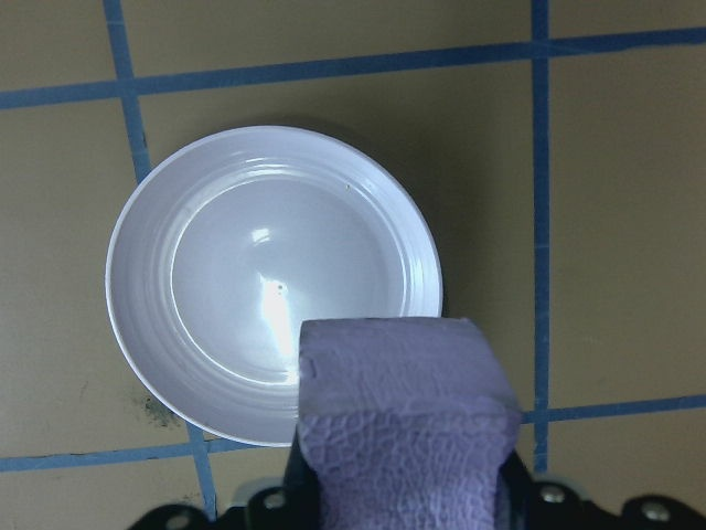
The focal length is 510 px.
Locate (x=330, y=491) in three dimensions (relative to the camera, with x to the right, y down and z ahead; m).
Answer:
(-0.007, 0.057, 0.126)

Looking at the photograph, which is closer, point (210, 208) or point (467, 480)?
point (467, 480)

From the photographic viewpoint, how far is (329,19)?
286 mm

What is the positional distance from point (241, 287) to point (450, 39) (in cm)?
19.4

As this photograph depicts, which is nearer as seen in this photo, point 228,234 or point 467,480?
point 467,480

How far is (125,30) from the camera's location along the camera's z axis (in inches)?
11.22

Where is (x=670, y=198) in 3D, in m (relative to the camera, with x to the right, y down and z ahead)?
(0.193, -0.040, 0.316)

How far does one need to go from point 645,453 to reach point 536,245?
180mm

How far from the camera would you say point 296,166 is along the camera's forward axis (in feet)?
0.97

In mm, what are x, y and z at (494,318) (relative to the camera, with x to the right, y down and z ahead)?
(89, 37, 335)

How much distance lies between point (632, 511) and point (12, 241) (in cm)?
34.9

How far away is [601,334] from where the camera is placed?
0.34m

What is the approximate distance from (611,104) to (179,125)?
0.26 metres

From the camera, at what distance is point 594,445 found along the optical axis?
362mm

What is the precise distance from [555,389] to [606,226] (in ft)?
0.38

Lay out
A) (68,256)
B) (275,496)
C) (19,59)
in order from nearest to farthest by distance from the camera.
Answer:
(275,496) → (19,59) → (68,256)

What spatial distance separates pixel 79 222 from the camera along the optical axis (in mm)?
313

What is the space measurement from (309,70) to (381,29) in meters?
0.05

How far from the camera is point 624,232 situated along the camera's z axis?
0.32 metres

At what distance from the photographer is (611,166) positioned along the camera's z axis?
0.31m

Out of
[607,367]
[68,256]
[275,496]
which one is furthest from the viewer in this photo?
[607,367]

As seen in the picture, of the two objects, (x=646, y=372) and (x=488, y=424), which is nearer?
(x=488, y=424)

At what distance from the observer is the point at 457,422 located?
4.90 inches
